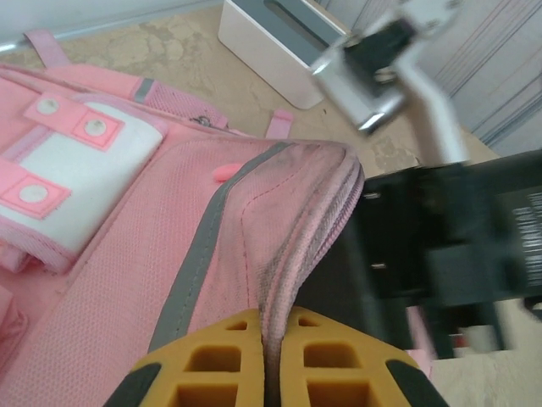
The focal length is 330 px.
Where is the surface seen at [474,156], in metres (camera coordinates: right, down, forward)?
(0.332, -0.072, 0.524)

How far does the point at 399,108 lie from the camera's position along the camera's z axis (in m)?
0.132

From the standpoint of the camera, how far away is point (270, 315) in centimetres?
7.6

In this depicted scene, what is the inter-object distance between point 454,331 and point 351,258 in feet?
0.137

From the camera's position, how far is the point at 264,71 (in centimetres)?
44.8

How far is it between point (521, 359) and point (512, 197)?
0.346 metres

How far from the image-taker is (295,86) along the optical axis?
43.0 centimetres

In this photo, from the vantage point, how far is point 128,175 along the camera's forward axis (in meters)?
0.235

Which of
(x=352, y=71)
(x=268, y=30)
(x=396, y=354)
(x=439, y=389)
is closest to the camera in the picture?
(x=396, y=354)

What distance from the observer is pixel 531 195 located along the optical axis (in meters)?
0.119

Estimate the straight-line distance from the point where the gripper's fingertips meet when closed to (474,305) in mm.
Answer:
68

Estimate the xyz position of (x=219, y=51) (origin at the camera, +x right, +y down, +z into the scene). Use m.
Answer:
(-0.067, -0.211, 0.464)

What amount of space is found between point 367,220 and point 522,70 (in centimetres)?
58.7

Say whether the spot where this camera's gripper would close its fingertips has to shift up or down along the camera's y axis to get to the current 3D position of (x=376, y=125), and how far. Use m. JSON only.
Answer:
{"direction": "up", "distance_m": 0.065}

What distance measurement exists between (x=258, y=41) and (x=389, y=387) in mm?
443

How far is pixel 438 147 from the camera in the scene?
122 millimetres

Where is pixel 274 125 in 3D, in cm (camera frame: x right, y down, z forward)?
(0.9, -9.6, 42.1)

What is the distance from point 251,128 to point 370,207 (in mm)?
302

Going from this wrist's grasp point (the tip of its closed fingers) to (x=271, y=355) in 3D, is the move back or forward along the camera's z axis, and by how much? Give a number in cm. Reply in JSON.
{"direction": "back", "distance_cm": 2.3}

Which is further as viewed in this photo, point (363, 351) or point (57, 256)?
point (57, 256)

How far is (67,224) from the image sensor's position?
20.5cm

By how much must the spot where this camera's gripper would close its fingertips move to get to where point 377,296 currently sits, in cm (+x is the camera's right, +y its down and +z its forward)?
(3.9, 0.0, 2.5)

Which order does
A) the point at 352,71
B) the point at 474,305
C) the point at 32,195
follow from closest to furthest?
the point at 474,305 → the point at 352,71 → the point at 32,195

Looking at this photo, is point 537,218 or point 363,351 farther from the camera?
point 537,218

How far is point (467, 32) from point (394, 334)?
2.014 feet

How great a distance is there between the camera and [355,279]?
0.120m
